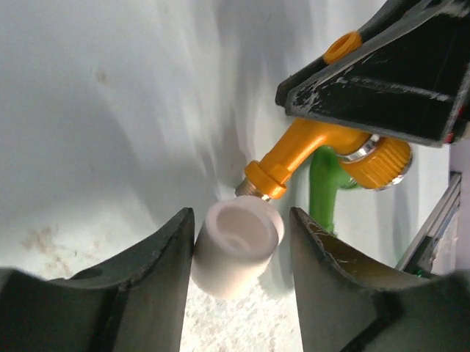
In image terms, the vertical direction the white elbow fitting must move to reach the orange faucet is up.
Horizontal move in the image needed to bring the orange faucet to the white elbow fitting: left.
